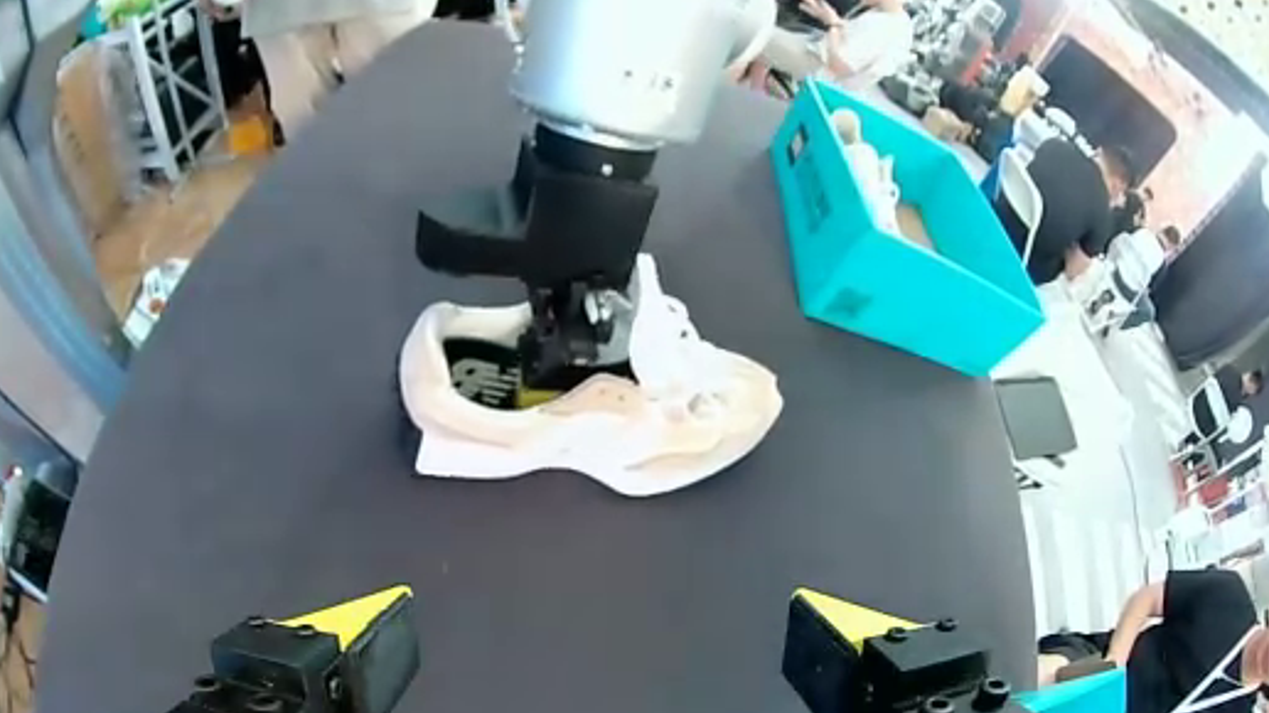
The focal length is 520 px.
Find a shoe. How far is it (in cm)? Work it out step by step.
Location: (648, 433)
Endpoints: (417, 429), (735, 355)
Apparent size = √((735 − 417)² + (429 − 355)²) = 326 px
Physical size ≈ 23.0 cm
Distance = focal length × physical size / apparent size = 520 × 23.0 / 326 = 36.7 cm
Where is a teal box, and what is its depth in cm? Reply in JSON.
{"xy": [957, 303], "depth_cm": 46.2}
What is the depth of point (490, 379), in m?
0.355
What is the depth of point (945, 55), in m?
3.016
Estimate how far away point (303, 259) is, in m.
0.421
